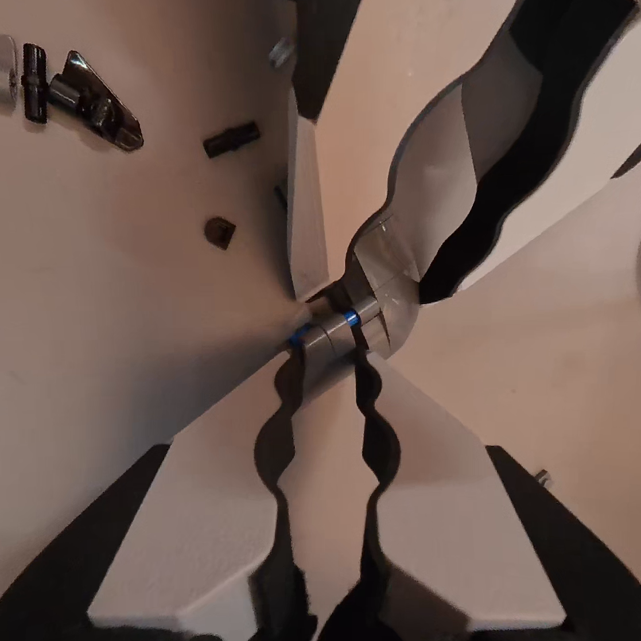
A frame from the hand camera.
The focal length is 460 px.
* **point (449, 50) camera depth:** 9.0 centimetres
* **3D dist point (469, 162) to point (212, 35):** 9.2 centimetres
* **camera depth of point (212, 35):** 14.6 centimetres
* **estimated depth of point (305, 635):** 16.0 centimetres
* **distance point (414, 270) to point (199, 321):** 7.5 centimetres
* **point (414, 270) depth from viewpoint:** 16.6 centimetres
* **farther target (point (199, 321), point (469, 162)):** point (469, 162)
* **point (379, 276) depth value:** 15.1 centimetres
